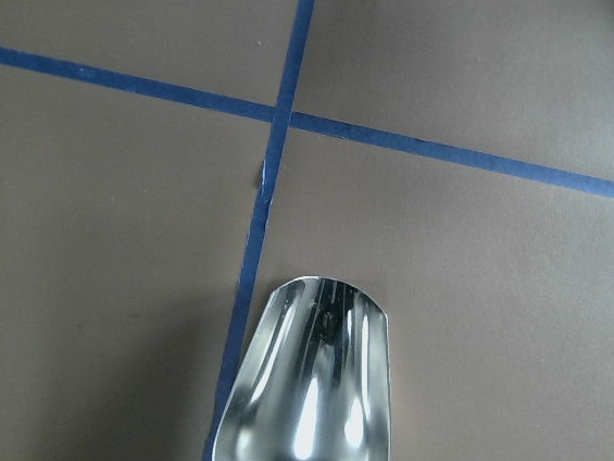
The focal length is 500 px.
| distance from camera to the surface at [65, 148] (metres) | 0.306 |
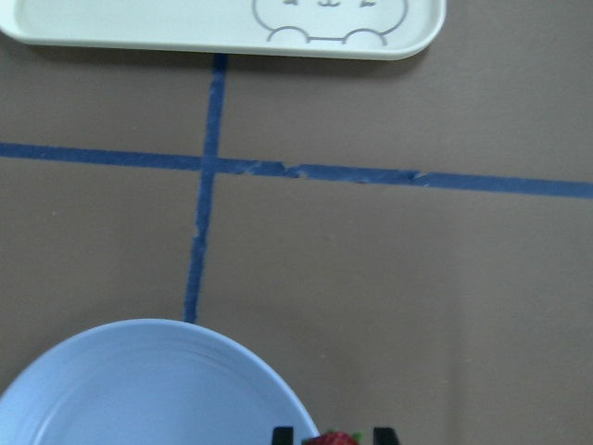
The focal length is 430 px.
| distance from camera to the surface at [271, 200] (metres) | 0.268 |
